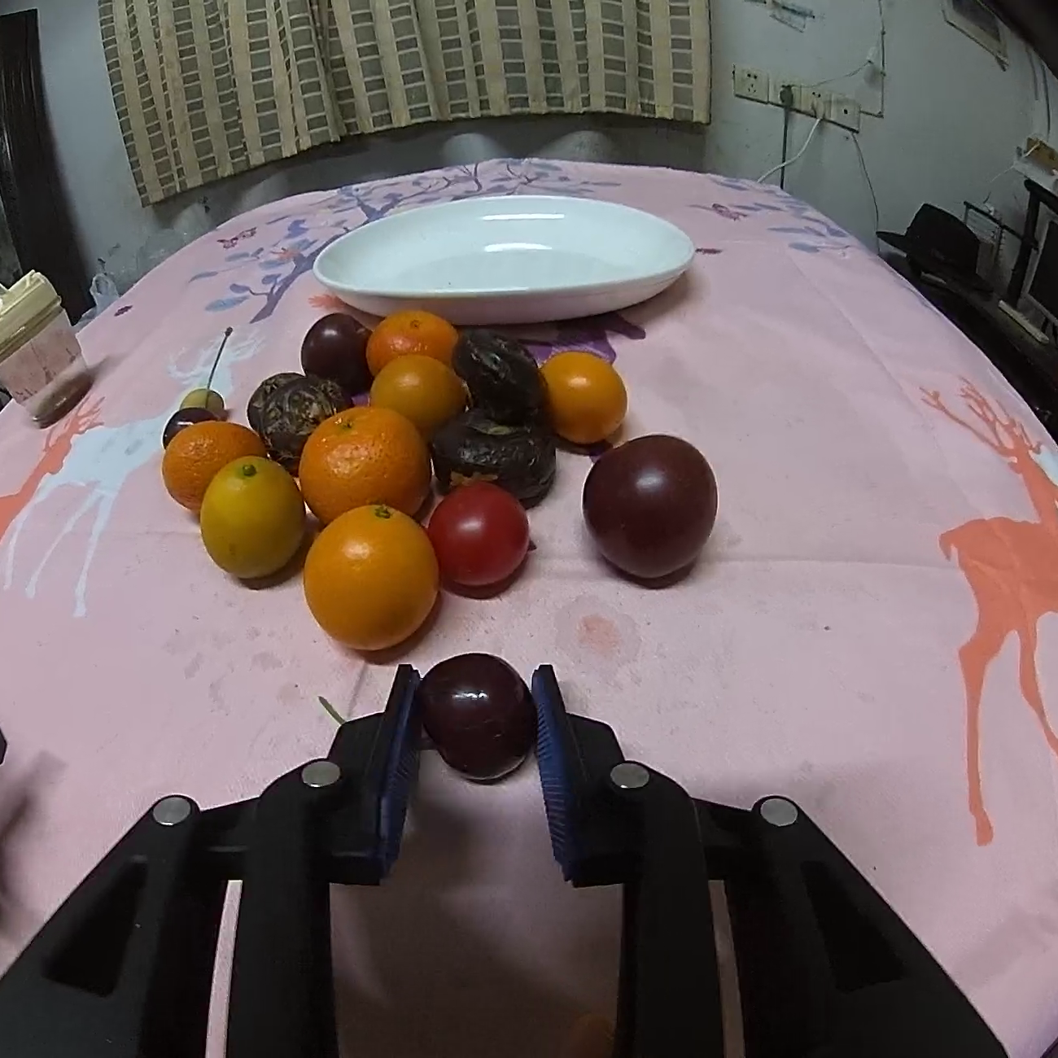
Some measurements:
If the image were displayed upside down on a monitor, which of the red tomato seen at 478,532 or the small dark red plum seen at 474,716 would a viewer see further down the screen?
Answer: the red tomato
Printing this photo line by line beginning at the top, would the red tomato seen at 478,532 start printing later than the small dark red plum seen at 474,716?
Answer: no
